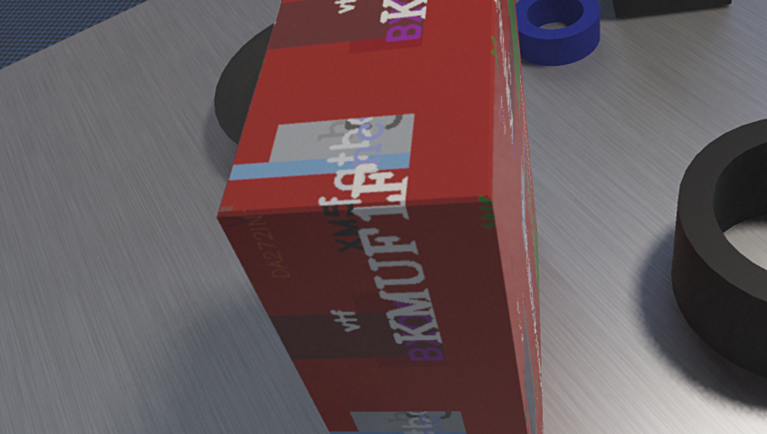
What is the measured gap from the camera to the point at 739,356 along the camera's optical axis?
0.329 meters

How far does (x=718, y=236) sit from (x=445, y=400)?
0.155 m

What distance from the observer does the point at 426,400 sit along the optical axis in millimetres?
219

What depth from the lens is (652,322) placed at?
13.96 inches

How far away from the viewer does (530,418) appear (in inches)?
9.69

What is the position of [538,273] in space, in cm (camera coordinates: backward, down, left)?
(-37.9, 2.6, -7.0)

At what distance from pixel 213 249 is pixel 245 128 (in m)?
0.257

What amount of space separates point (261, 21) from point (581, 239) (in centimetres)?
28.4

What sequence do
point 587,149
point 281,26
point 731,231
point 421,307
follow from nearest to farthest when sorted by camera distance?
point 421,307 → point 281,26 → point 731,231 → point 587,149

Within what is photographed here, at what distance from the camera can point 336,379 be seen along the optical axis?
216 millimetres

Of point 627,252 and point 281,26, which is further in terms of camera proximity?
point 627,252

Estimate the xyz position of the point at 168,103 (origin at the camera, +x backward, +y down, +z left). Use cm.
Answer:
(-52.4, -7.1, 13.4)

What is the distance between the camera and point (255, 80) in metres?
0.498

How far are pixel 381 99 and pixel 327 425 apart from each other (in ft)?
0.331

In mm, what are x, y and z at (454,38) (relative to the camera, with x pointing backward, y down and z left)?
(-192, -41, -16)

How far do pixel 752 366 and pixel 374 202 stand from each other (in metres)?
0.229

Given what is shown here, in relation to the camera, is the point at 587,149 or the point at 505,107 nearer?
the point at 505,107

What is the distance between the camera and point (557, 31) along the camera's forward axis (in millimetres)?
464

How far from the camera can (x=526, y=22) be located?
18.71 inches

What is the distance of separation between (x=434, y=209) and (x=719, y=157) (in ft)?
0.734

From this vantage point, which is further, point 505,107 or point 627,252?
point 627,252

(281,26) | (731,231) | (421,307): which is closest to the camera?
(421,307)

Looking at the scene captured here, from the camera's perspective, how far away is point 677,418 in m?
0.325
